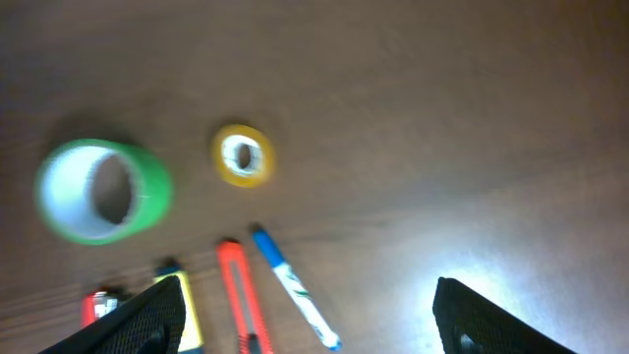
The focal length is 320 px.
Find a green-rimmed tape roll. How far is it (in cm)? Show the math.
Position in the image: (73, 217)
Edge pixels: (103, 141), (103, 243)
Span in pixels = 243 - 141 = 102 px
Real span ≈ 8.6 cm
Depth = focal length · real span / span in pixels = 320 · 8.6 / 102 = 27.0 cm
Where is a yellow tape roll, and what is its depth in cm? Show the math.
Position in the image: (237, 137)
Edge pixels: (230, 125), (257, 185)
Span in pixels = √((257 - 230)² + (185 - 125)²) = 66 px
Real span ≈ 6.1 cm
Depth = focal length · real span / span in pixels = 320 · 6.1 / 66 = 29.6 cm
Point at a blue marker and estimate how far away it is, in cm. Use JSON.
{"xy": [267, 246], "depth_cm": 30.7}
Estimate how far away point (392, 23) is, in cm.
31.6
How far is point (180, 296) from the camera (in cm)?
9.3
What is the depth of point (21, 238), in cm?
31.6
